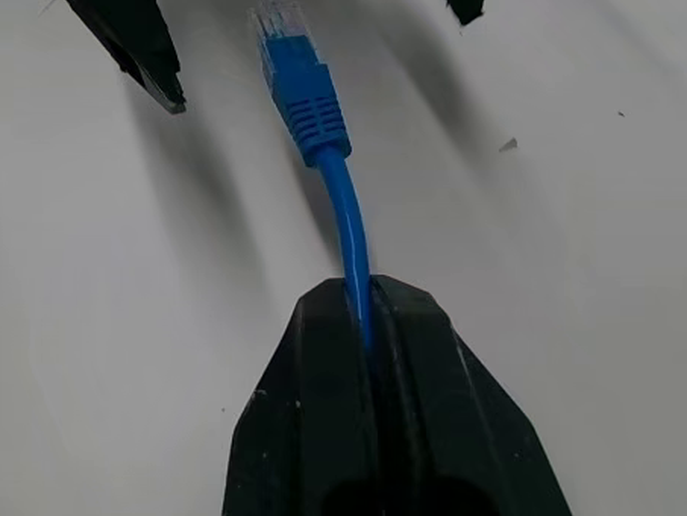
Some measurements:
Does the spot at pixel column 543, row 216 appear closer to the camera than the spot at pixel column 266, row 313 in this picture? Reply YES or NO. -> NO
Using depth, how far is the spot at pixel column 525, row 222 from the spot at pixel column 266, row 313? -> 0.075 m
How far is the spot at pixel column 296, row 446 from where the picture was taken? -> 0.062 m
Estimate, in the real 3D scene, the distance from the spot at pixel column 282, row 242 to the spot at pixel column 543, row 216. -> 0.071 m
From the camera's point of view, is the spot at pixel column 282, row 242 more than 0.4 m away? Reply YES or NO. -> NO
